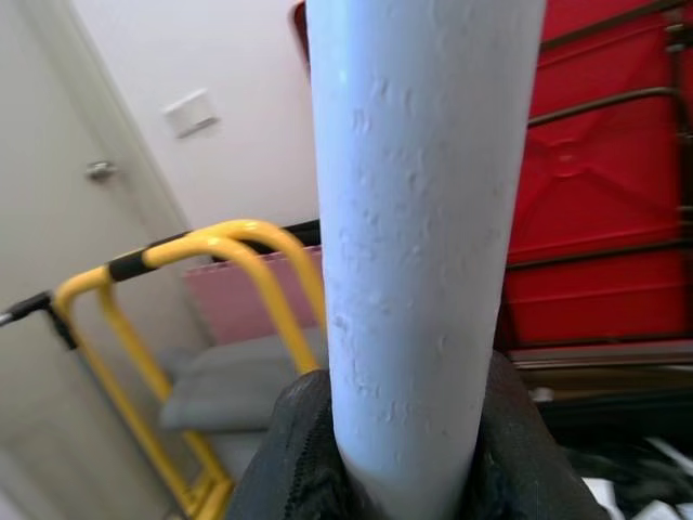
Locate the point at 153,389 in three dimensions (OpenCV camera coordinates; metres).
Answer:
(-0.438, 0.298, 0.983)

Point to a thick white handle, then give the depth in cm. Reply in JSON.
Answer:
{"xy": [421, 239], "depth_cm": 5.4}

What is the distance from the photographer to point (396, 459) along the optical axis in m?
0.062

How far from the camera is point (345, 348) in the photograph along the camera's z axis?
0.060 m

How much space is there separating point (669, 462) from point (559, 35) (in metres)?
0.658

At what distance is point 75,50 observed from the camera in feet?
3.432

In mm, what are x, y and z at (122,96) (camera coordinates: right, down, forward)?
(-567, -404, 1097)

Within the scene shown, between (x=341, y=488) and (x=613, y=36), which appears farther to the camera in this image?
(x=613, y=36)

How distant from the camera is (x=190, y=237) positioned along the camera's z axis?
2.448 ft

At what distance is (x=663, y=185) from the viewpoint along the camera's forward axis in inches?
28.87

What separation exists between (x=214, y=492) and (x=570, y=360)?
890 mm

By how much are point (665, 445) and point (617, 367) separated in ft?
0.767

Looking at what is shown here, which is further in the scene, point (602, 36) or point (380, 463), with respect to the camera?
point (602, 36)

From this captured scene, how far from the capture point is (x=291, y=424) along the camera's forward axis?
0.209 feet

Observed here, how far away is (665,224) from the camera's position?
759 mm

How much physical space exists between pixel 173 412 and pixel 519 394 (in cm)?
100.5

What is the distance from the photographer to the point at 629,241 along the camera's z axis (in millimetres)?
787

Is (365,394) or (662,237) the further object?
(662,237)
